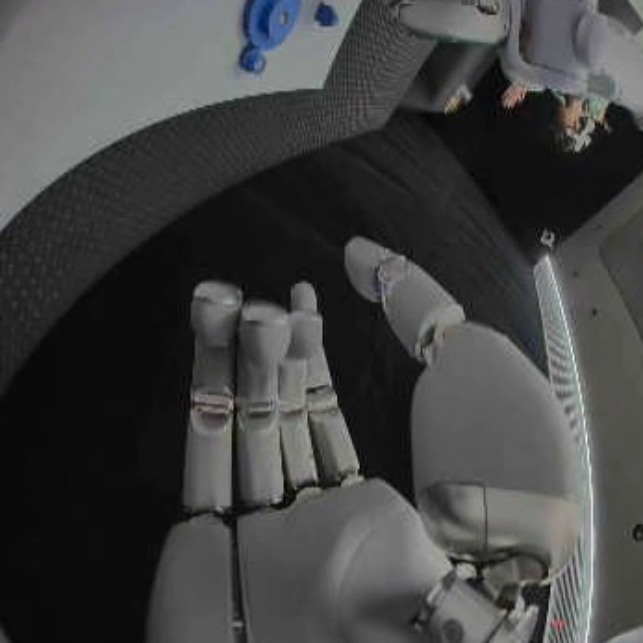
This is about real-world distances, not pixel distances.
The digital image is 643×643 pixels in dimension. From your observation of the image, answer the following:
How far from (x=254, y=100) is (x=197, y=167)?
87 millimetres

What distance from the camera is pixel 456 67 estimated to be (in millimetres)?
991

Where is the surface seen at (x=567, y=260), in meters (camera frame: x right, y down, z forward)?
(2.868, -0.643, 2.005)

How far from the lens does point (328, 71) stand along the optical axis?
0.299 meters

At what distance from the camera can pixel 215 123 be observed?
0.224 metres

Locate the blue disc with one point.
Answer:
[273,12]

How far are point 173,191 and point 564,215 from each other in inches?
138.93

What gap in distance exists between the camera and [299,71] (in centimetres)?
25.8

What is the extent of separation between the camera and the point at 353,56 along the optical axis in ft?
1.022

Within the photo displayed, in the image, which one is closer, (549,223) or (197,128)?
(197,128)

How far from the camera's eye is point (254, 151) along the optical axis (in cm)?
31.5

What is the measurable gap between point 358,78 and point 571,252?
10.908ft

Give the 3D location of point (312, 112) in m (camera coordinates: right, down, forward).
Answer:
(-0.023, -0.268, 0.355)

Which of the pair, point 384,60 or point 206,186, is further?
point 384,60

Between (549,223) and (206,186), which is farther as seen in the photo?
(549,223)

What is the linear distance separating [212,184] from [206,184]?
0.035 feet

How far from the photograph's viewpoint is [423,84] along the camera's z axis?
3.666ft

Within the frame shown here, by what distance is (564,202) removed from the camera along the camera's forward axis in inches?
74.01
